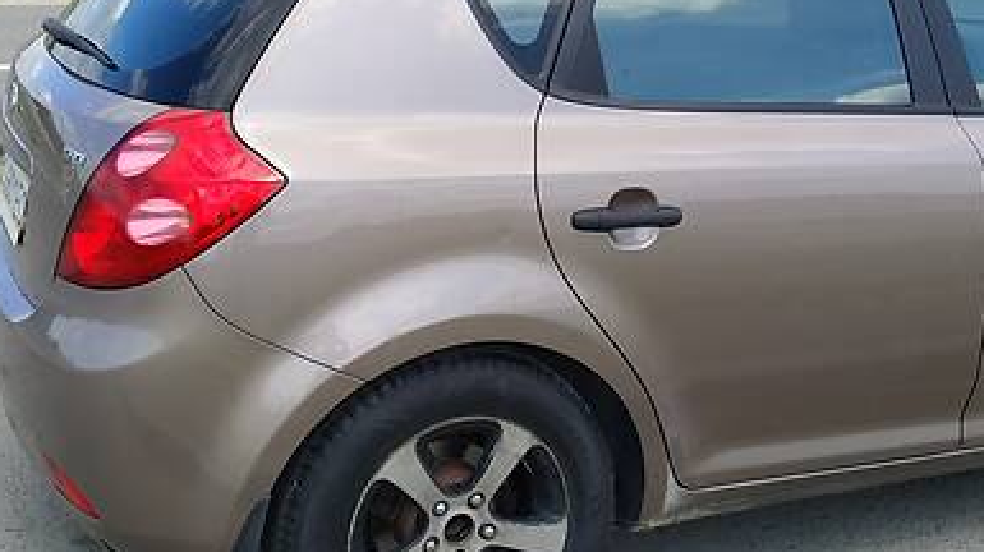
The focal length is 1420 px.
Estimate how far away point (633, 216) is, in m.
2.480
